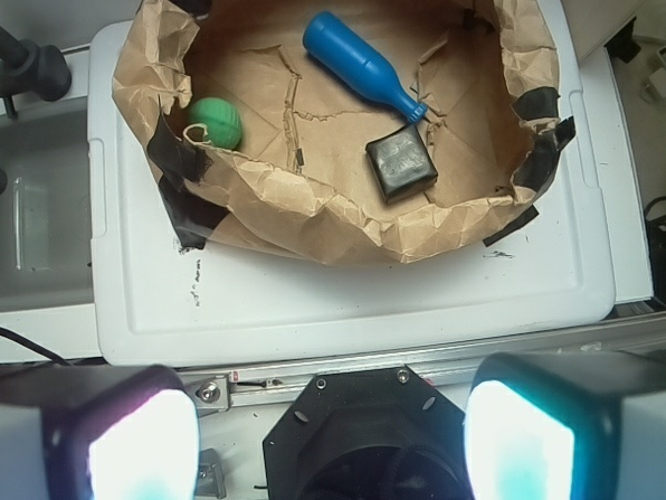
1. Depth estimate for the surface at <365, 139>, please. Measure in centimeters.
about 30cm
2. Please report the distance between the lens and the surface at <240, 350>. Measure in centimeters.
about 28cm
3. depth of the surface at <36, 200>
Measure in centimeters.
about 29cm
4. What is the Euclidean distance between the surface at <365, 139> and the surface at <72, 211> in centimeters?
about 25cm
5. Is the surface at <219, 390> more than 20cm from where the picture was taken? (yes/no)
yes
